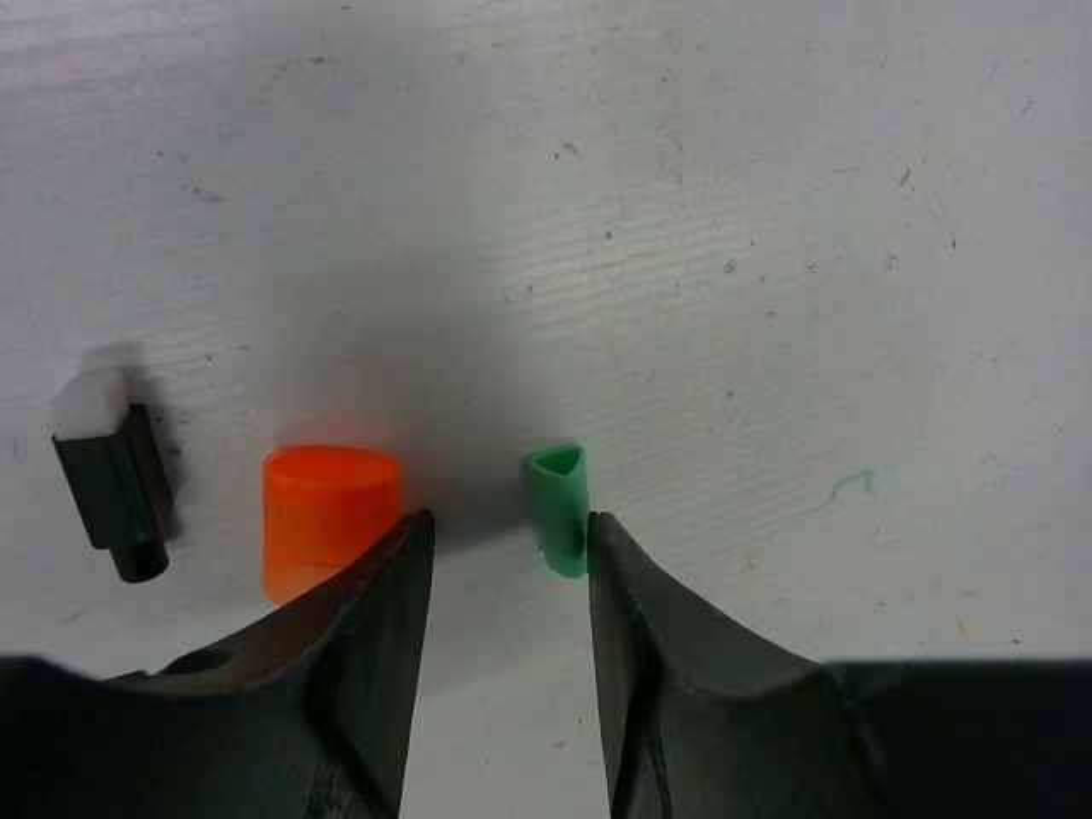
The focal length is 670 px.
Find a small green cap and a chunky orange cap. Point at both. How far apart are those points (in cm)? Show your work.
Small green cap: at (555, 505), depth ≈ 15.3 cm
Chunky orange cap: at (330, 517), depth ≈ 13.0 cm
Gap across the image ≈ 4.4 cm
Depth gap = 15.3 - 13.0 = 2.3 cm
Total distance = √(gap across the image² + depth gap²) = √(4.4² + 2.3²) = 5.0 cm
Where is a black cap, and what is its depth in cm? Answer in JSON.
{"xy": [116, 485], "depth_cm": 11.6}
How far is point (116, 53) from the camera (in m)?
0.10
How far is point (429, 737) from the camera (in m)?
0.18
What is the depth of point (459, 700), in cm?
17.9
